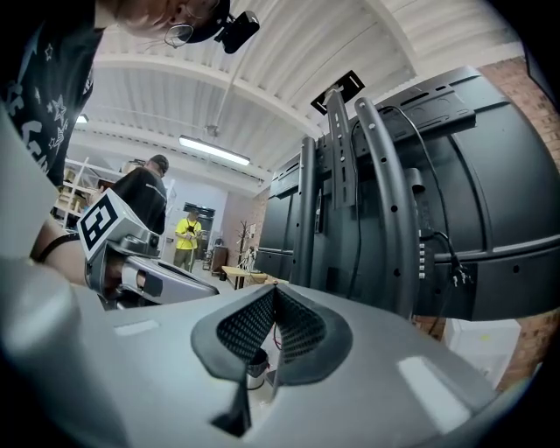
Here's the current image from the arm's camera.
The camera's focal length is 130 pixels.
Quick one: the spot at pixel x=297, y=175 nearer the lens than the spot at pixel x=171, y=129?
Yes
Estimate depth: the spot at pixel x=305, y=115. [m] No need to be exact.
1.43 metres
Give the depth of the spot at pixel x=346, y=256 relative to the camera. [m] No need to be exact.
0.28 metres
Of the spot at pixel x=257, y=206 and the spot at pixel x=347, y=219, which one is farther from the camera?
The spot at pixel x=257, y=206
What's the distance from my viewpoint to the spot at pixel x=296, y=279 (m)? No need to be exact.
0.28 metres
